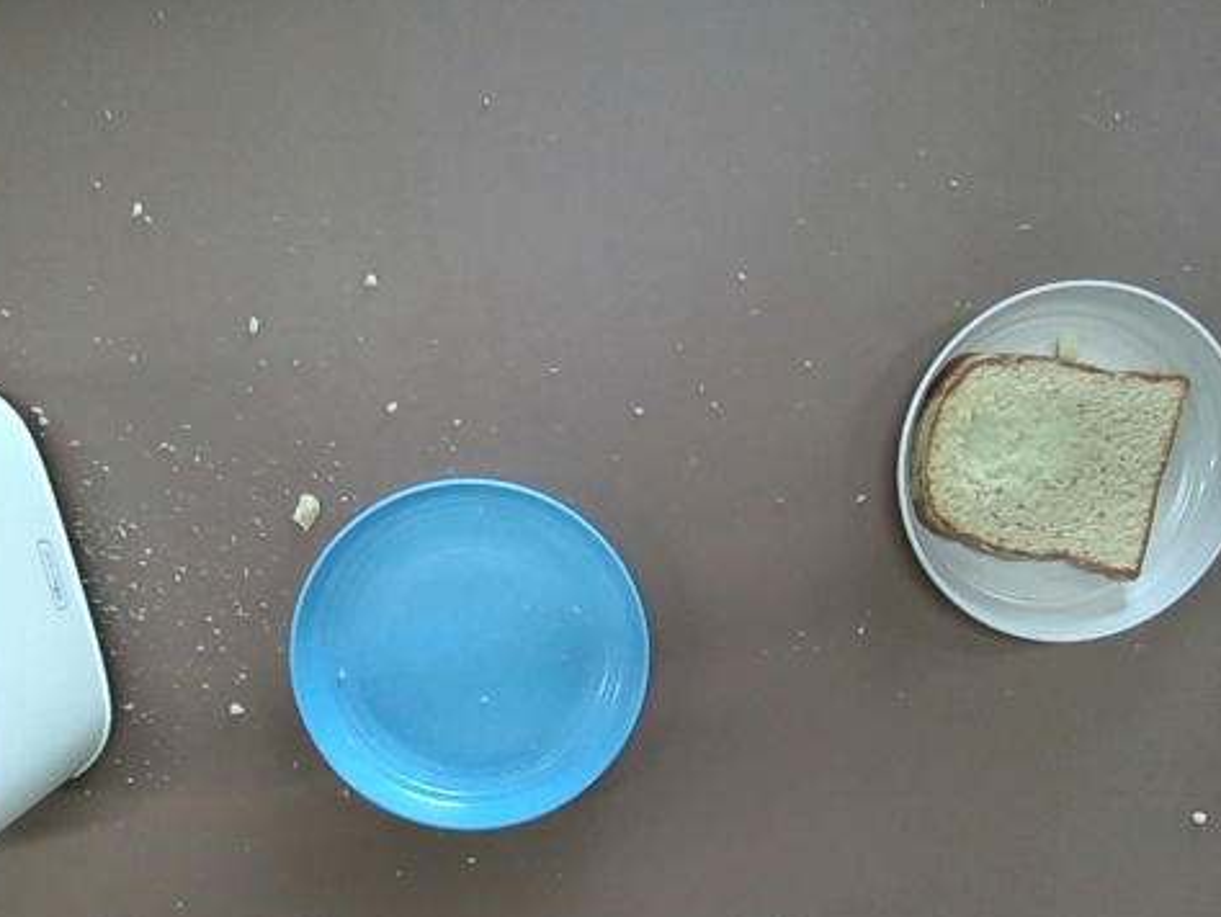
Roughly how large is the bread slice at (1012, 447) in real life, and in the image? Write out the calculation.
Actual size ≈ 13.8 cm
Edge pixels: (917, 427), (1161, 480)
Size in the image = sqrt((1161 - 917)^2 + (480 - 427)^2) = 250 px
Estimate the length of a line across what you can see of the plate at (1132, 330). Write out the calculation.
Actual size ≈ 19.8 cm
Edge pixels: (1074, 282), (1074, 640)
Size in the image = 640 - 282 = 358 px
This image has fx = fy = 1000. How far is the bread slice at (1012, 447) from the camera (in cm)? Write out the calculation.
Depth = focal length * actual size / size in the image = 1000 * 13.8 / 250 = 55.2 cm
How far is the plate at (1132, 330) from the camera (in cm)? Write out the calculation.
Depth = focal length * actual size / size in the image = 1000 * 19.8 / 358 = 55.3 cm
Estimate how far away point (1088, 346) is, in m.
0.551
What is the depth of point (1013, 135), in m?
0.541
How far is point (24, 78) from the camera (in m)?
0.525
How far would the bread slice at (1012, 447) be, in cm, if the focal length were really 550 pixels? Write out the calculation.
Depth = focal length * actual size / size in the image = 550 * 13.8 / 250 = 30.4 cm
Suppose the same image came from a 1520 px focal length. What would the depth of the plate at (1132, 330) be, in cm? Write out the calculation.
Depth = focal length * actual size / size in the image = 1520 * 19.8 / 358 = 84.1 cm
